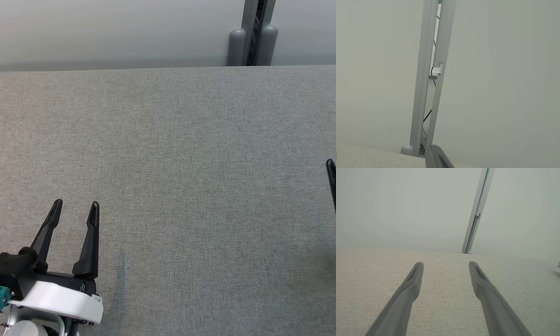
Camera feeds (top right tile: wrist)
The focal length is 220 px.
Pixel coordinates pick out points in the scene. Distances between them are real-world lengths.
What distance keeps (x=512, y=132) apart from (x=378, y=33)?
45.4 cm

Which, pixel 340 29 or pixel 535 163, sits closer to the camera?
pixel 340 29

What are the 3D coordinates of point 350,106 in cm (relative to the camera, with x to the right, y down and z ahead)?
(-29.0, 6.0, 63.9)

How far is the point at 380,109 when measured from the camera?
0.647 metres

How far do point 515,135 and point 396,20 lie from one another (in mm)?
446

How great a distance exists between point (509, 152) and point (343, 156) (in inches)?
19.69

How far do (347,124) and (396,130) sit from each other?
0.529 feet

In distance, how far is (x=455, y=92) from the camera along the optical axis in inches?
25.84

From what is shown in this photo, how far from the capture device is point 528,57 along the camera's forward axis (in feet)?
2.098

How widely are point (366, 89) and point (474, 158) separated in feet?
1.262

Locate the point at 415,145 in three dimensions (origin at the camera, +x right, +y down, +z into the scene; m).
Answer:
(-0.093, 0.186, 0.683)

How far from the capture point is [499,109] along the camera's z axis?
66.6 cm

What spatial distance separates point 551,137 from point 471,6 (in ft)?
1.313

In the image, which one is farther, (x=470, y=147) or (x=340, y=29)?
(x=470, y=147)

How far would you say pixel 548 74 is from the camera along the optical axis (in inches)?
25.57

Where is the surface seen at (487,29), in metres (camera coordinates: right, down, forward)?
(0.086, -0.127, 0.625)

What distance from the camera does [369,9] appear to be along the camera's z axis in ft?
1.946

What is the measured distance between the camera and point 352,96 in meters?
0.634

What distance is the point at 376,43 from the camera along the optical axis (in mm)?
610

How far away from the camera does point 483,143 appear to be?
68.6cm
